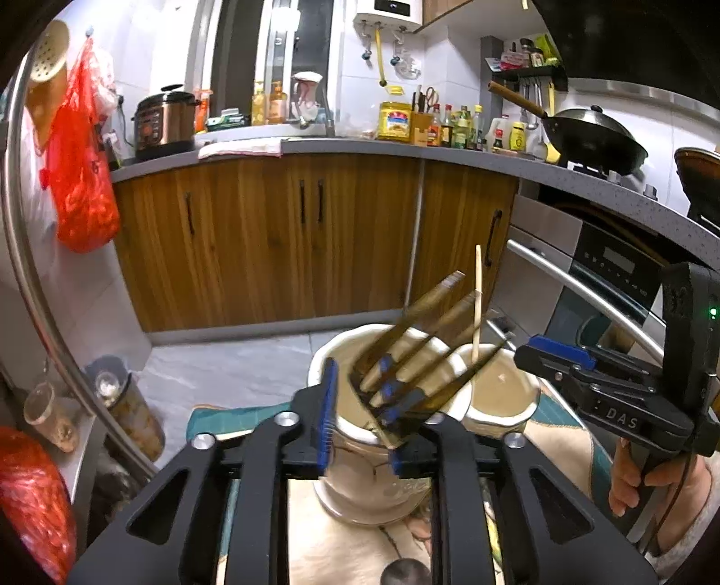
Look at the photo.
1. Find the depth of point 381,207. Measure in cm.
98.1 centimeters.
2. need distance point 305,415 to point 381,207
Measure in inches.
38.3 inches.
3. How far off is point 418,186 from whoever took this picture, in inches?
38.3 inches.
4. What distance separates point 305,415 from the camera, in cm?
8.4 centimeters.
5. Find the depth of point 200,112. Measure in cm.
105.2 centimeters.
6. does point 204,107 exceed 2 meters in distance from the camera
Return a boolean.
False
